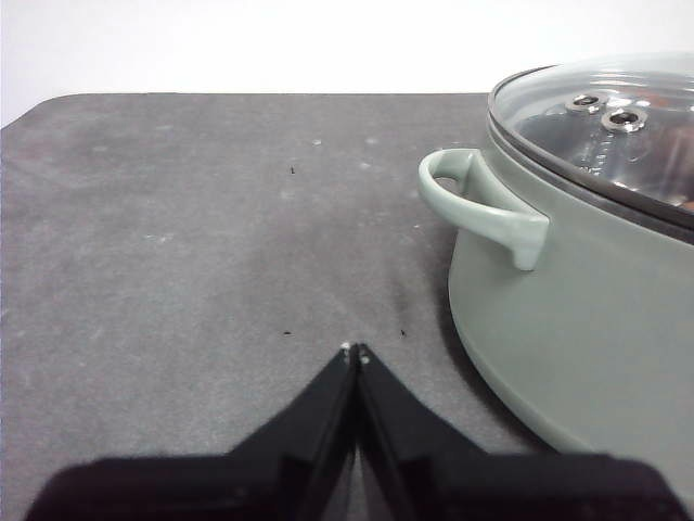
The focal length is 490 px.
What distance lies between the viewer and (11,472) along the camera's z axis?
0.746 feet

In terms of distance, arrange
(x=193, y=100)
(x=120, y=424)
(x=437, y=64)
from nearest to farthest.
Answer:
(x=120, y=424), (x=193, y=100), (x=437, y=64)

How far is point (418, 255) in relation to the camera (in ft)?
1.257

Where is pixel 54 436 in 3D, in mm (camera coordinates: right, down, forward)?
(-148, 87, 244)

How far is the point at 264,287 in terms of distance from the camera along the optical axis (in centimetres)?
34.7

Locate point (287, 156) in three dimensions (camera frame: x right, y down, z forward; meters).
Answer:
(-0.073, -0.113, 0.534)

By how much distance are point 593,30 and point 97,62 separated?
71.1 centimetres

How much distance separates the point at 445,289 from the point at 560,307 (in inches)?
6.06

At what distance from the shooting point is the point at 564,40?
0.738 m

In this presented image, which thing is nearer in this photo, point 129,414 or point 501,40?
point 129,414

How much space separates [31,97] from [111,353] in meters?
0.571

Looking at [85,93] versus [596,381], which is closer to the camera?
[596,381]

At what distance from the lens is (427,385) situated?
0.277 m

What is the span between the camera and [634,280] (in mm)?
170

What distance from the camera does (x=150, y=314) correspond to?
320 millimetres

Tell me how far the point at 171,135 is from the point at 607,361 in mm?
533

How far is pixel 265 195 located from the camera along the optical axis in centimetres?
45.8
